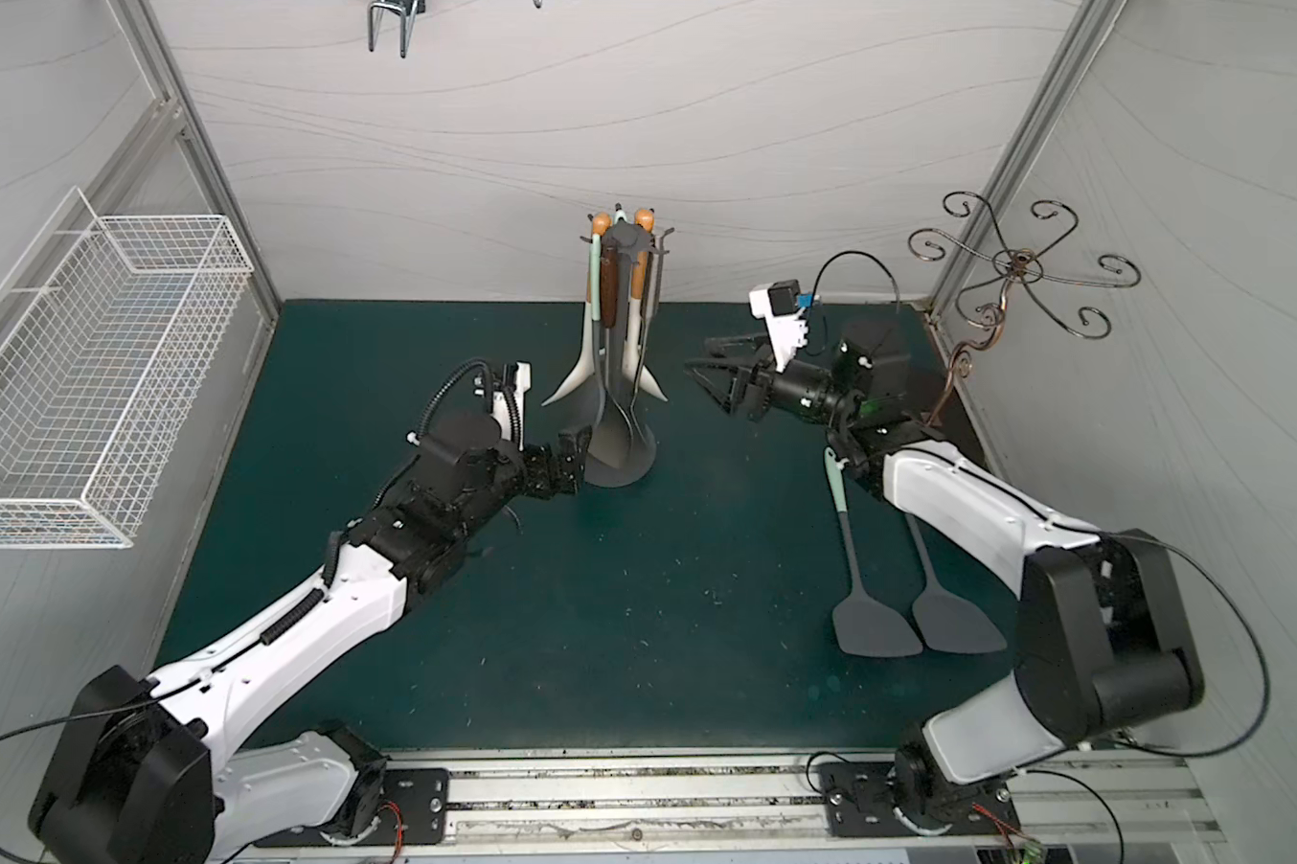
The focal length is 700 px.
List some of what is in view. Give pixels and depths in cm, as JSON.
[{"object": "grey spatula mint handle", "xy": [864, 627], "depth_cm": 85.2}, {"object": "steel turner wood handle", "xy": [617, 240], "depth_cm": 73.7}, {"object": "copper mug tree stand", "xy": [995, 287], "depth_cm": 86.2}]
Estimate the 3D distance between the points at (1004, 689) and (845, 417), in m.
0.258
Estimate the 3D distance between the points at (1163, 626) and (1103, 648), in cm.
4.7
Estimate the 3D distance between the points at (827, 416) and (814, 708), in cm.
35.7
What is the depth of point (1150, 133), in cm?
82.5
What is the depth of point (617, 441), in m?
0.924
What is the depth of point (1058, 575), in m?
0.457
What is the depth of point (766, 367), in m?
0.739
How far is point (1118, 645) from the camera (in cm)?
47.4
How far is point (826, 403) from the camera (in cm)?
73.1
